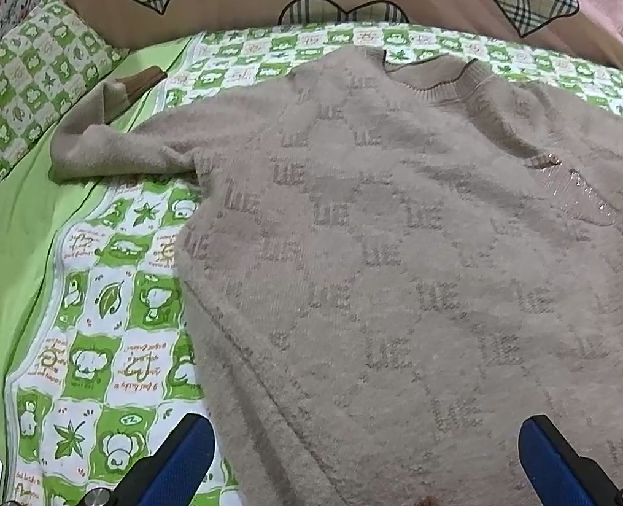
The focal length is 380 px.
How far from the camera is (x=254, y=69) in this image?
455mm

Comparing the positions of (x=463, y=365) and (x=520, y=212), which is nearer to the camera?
(x=463, y=365)

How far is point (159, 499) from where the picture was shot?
0.072 meters

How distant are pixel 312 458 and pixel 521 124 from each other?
373 millimetres

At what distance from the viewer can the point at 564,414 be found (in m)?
0.156

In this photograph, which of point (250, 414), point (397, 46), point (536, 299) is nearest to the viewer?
point (250, 414)

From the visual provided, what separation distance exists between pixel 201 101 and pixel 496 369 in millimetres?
412

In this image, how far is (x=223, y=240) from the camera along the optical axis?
0.256 metres

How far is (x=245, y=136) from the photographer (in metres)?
0.359

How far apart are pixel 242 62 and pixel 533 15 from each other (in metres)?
0.476

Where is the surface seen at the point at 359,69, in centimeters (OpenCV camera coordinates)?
(4.7, -20.7, 38.7)

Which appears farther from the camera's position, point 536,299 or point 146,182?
point 146,182

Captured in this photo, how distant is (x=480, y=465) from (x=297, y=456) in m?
0.087

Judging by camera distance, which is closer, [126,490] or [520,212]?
[126,490]

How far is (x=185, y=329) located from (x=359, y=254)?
0.394 ft

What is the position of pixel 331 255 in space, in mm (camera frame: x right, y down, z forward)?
(13, 1, 244)

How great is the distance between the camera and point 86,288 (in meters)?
0.242

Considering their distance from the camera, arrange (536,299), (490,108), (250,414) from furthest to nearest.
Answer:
(490,108) > (536,299) > (250,414)

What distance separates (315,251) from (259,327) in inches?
2.54

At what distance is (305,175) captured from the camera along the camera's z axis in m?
0.296

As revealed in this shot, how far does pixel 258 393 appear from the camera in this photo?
0.586 feet

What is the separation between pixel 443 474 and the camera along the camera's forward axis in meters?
0.143

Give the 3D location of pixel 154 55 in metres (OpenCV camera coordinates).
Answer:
(-0.269, -0.334, 0.533)
